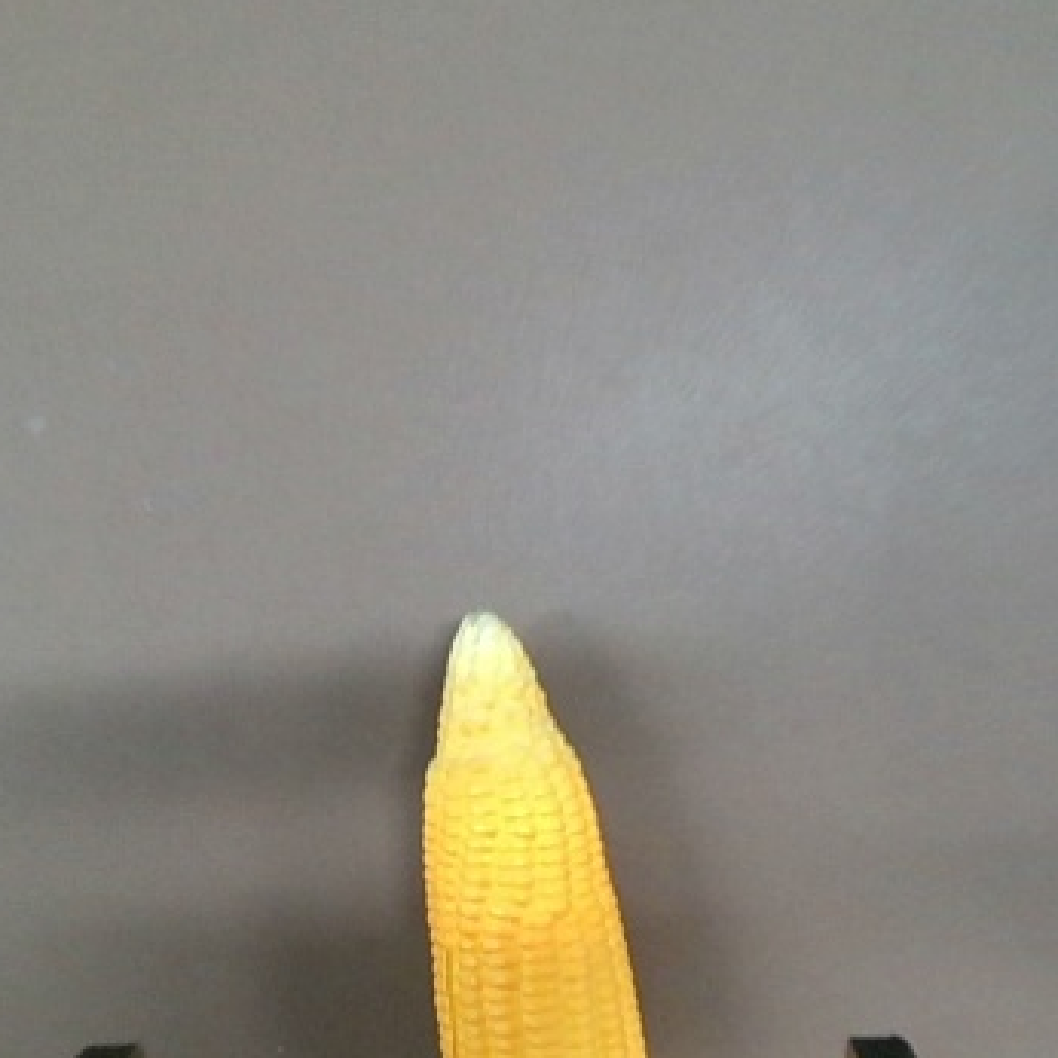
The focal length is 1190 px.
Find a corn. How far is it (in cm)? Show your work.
Location: (548, 1053)
Edges: (433, 1004), (633, 974)
Size in pixels = sqrt((633 - 433)^2 + (1004 - 974)^2) = 202 px
Physical size ≈ 4.6 cm
Distance = focal length * physical size / size in pixels = 1190 * 4.6 / 202 = 27.1 cm
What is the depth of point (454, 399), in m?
0.294
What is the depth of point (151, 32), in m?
0.289
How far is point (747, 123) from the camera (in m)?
0.289
